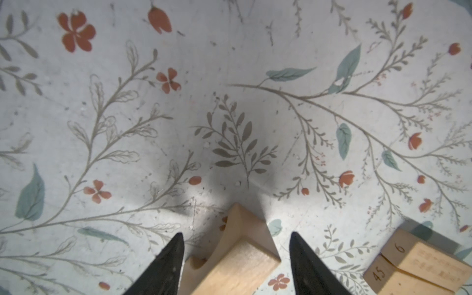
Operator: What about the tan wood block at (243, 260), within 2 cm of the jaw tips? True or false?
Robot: True.
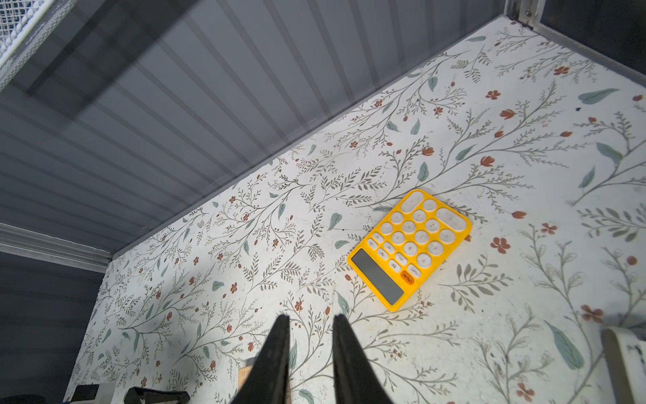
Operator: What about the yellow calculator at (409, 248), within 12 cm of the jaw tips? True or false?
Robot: False.
